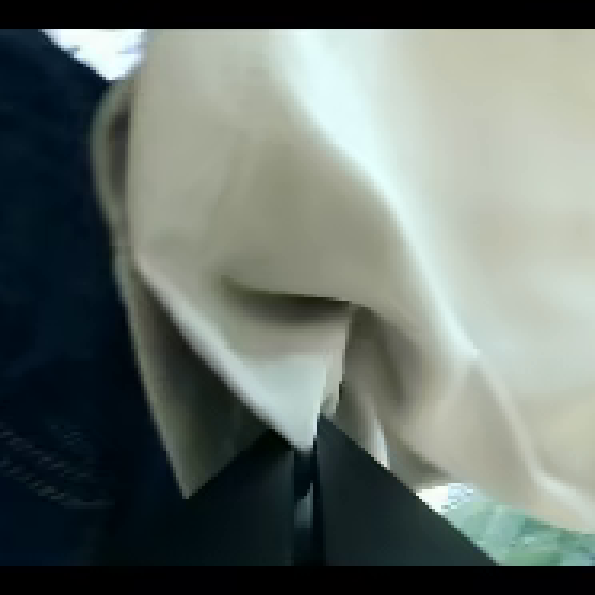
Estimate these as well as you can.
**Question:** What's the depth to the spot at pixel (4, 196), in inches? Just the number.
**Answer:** 6.3

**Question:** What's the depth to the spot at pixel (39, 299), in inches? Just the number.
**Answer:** 6.5

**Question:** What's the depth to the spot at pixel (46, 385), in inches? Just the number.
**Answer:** 6.7

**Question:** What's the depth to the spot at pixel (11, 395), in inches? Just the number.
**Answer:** 6.6

